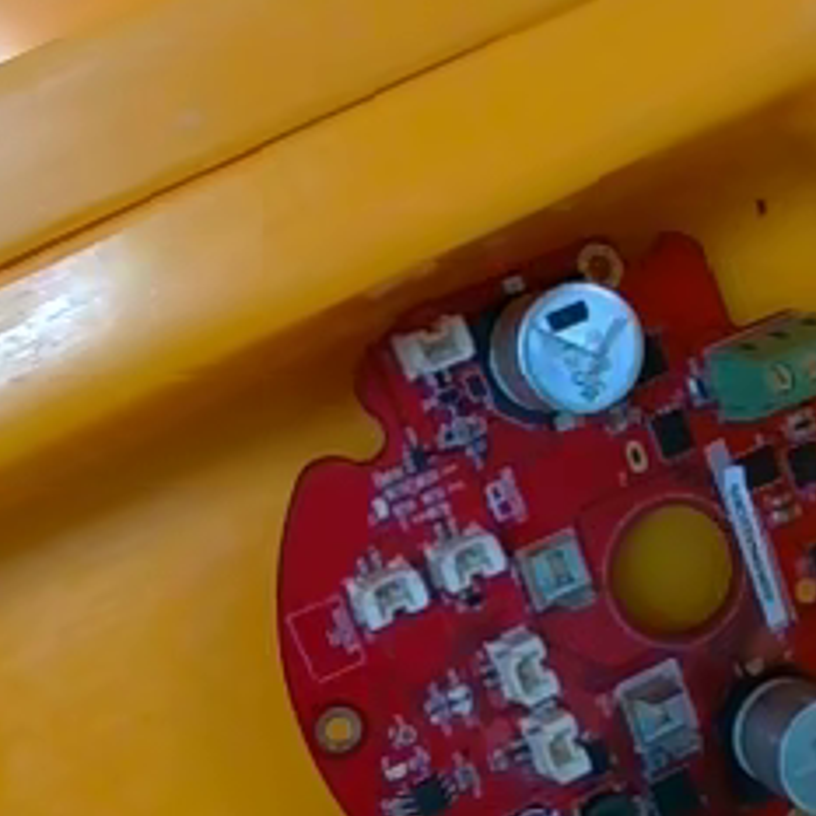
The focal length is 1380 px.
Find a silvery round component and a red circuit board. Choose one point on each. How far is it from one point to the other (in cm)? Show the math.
Silvery round component: pixel (579, 351), depth ≈ 16.6 cm
Red circuit board: pixel (439, 772), depth ≈ 18.0 cm
Gap in the image plane ≈ 5.7 cm
Depth gap = 18.0 − 16.6 = 1.4 cm
Total distance = √(gap in the image plane² + depth gap²) = √(5.7² + 1.4²) = 5.9 cm
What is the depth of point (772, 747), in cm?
17.9
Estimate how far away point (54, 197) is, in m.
0.120
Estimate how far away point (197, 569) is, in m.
0.189
